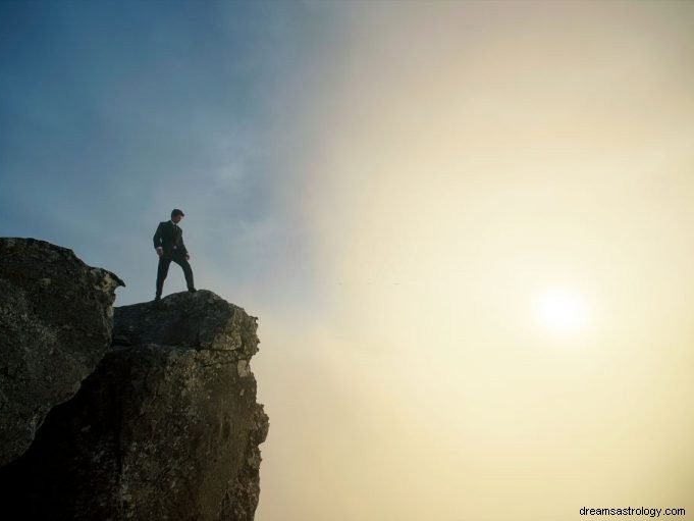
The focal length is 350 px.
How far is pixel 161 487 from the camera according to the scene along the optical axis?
960 centimetres

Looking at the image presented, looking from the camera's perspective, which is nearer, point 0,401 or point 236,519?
point 0,401

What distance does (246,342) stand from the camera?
45.2ft

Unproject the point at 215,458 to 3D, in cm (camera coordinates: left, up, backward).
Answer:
(433, -642, -1127)

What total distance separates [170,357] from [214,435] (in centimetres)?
303

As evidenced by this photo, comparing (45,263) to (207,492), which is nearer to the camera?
(45,263)

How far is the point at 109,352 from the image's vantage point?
10.3 metres

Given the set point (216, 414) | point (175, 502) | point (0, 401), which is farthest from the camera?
point (216, 414)

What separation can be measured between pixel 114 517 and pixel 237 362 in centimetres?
559

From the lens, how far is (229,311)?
529 inches

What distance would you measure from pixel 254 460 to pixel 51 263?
9.69 meters

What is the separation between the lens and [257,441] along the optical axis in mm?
13725

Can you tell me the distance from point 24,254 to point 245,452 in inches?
379

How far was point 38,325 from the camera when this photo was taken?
7822 mm

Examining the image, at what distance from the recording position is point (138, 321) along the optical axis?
516 inches

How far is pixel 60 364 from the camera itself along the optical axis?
8.01 metres

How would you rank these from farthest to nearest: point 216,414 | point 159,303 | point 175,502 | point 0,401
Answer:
point 159,303
point 216,414
point 175,502
point 0,401

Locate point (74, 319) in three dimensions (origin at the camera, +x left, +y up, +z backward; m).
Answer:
(6.89, -1.50, -8.60)

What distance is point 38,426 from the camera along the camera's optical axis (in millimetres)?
7439

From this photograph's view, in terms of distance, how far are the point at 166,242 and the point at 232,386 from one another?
7.16 meters

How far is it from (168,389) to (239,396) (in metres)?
3.13

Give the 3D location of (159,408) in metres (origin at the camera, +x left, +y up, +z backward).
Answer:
(5.56, -4.34, -10.13)

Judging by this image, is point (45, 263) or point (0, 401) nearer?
point (0, 401)
